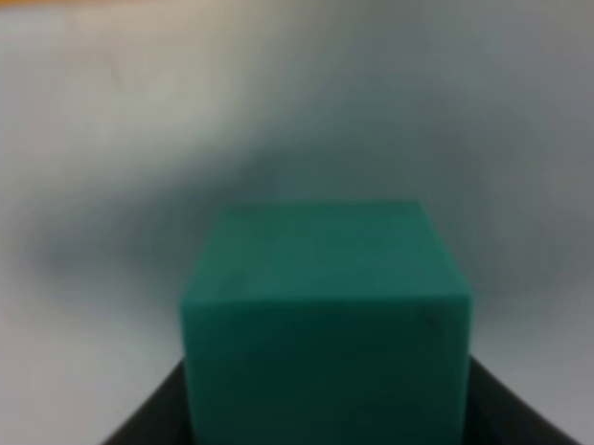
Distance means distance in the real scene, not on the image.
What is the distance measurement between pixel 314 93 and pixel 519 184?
0.05m

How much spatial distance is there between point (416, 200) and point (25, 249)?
3.54 inches

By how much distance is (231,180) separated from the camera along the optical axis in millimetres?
133

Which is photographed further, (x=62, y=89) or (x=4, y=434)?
(x=4, y=434)

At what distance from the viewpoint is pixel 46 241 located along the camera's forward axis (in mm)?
136

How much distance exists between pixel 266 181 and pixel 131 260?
1.46 inches

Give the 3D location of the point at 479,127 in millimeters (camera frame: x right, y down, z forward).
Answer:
(40, -21, 130)

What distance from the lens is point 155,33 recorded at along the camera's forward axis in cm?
12.3

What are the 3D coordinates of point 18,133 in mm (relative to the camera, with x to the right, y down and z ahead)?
(-61, -19, 128)

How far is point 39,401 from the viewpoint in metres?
0.15

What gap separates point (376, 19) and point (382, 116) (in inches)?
0.79

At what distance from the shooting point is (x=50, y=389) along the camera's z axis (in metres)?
0.15

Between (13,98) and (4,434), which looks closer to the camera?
(13,98)

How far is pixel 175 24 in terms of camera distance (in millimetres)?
123

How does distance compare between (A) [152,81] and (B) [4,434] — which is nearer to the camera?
(A) [152,81]

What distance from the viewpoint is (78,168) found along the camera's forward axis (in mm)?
131

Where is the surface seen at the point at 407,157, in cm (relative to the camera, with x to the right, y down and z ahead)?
(2.5, -1.5, 13.2)

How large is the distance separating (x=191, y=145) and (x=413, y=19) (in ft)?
0.18

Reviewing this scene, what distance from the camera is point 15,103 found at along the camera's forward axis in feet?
0.41

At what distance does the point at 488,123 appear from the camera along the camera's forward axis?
13.0 cm
